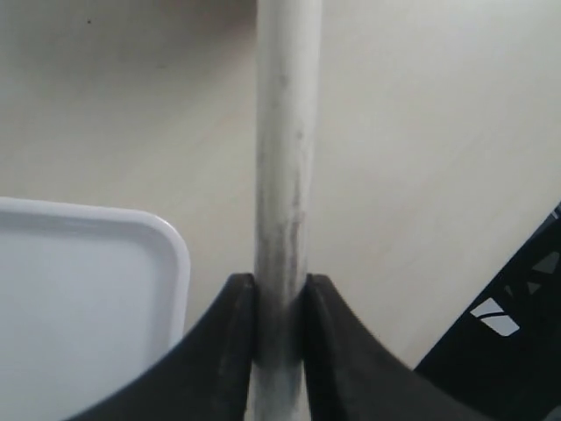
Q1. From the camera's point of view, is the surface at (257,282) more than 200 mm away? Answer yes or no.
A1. No.

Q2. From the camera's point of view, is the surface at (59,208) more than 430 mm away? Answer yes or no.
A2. No.

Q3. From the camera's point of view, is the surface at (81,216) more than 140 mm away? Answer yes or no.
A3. Yes.

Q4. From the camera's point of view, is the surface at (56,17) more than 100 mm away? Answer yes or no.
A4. Yes.

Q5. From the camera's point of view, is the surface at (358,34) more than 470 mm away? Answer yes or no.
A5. No.

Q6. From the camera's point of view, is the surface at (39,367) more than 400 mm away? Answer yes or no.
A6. No.

